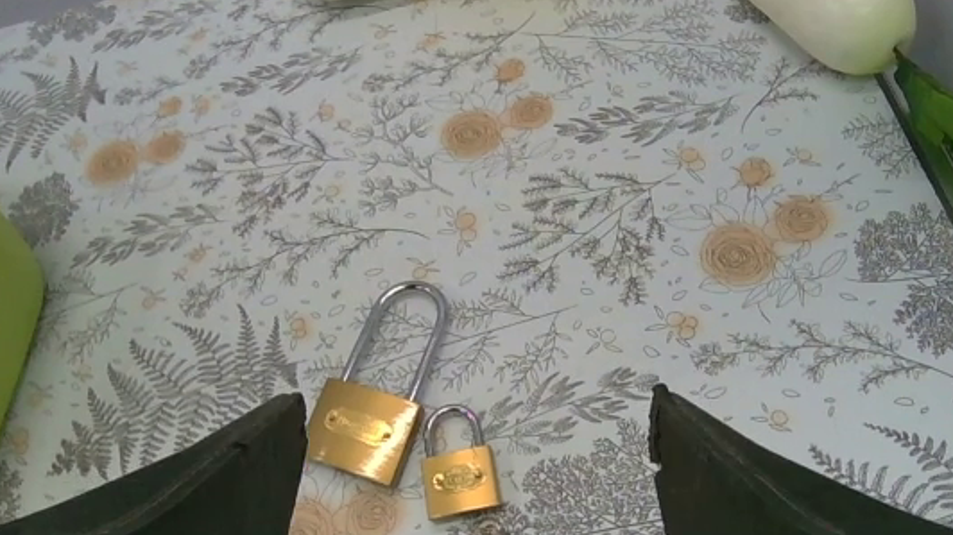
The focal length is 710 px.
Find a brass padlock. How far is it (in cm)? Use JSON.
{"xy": [364, 426], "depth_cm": 36.5}
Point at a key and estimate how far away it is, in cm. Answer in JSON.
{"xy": [488, 532], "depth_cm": 34.4}
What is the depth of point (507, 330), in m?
0.390
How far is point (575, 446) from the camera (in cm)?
35.6
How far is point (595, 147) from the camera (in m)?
0.430
